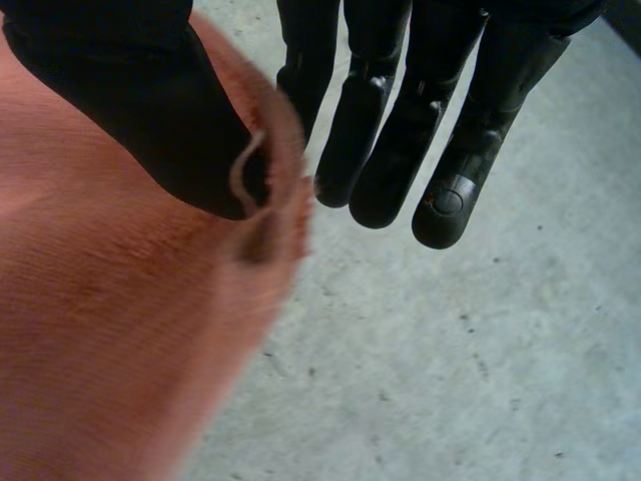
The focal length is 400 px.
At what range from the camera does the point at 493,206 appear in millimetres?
727

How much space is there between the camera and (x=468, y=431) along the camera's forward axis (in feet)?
1.880

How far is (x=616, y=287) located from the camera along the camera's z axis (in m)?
0.757

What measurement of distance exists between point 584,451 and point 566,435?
0.125 feet

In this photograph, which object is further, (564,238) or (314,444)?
(564,238)

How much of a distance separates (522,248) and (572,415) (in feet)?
0.932

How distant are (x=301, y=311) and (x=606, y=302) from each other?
0.593 m

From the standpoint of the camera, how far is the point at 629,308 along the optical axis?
0.749m

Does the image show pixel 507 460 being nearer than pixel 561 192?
Yes

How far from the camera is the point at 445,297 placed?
2.081 ft

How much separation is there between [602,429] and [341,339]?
473 millimetres

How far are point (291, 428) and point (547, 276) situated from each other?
20.69 inches

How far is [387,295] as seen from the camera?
0.606m

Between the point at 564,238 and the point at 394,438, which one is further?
the point at 564,238

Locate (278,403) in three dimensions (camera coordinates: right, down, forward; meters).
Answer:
(-0.049, 0.216, 0.512)

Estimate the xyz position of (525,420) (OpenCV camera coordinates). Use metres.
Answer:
(0.323, 0.284, 0.605)

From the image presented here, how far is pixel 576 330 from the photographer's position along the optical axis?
0.690 m

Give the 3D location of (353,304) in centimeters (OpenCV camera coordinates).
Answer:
(5.3, 9.9, 58.4)

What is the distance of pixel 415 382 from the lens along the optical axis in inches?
22.58

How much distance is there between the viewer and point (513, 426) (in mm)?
596

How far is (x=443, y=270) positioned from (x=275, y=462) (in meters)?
0.380
